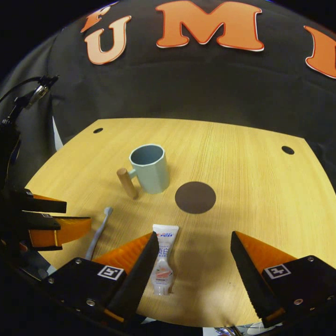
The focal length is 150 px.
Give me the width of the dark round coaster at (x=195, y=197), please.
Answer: about 8 centimeters
